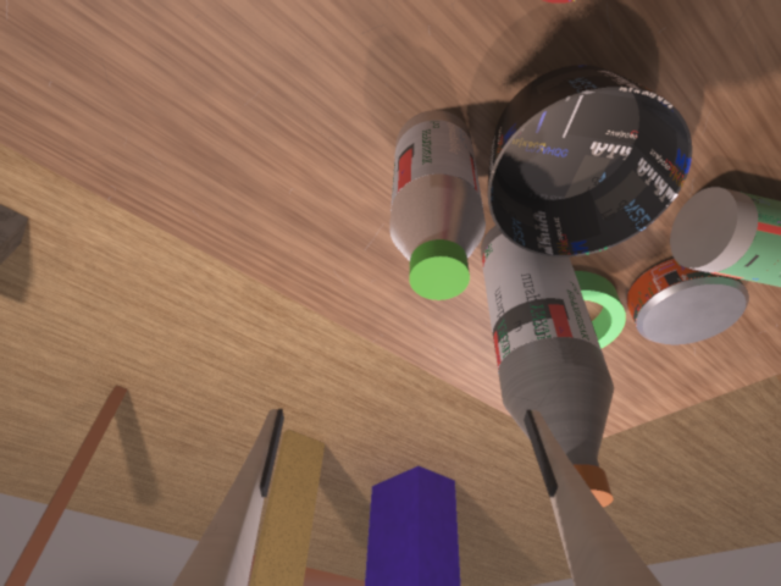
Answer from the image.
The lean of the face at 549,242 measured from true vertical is 7 degrees.
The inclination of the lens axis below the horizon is 44 degrees.
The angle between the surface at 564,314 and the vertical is 0 degrees.
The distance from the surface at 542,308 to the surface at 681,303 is 6.4in.
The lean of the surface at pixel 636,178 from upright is 10 degrees.
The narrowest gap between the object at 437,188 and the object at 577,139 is 0.2in.
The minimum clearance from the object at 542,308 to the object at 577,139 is 0.3in.
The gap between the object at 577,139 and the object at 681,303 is 3.9in.
